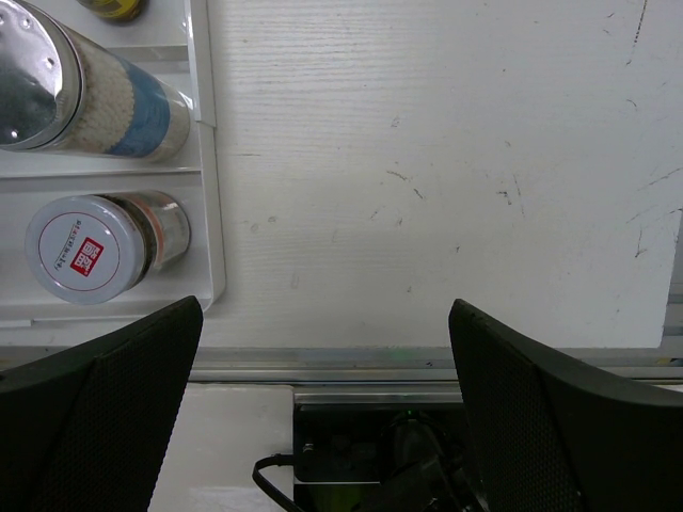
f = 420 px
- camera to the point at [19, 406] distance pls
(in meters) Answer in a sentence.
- The camera sees the point at [19, 406] at a depth of 0.066 meters.
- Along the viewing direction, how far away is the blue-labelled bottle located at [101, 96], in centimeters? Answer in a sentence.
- From where the picture was taken, the blue-labelled bottle located at [101, 96] is about 18.8 centimeters away.
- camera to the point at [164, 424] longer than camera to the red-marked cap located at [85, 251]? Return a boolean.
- False
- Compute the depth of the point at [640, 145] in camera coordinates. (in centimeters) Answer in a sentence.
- The camera is separated from the point at [640, 145] by 32.0 centimeters.
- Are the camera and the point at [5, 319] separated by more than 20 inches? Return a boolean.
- False
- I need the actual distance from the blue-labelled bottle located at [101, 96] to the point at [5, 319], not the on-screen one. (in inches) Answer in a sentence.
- In the real scene, the blue-labelled bottle located at [101, 96] and the point at [5, 319] are separated by 9.1 inches, point to point.
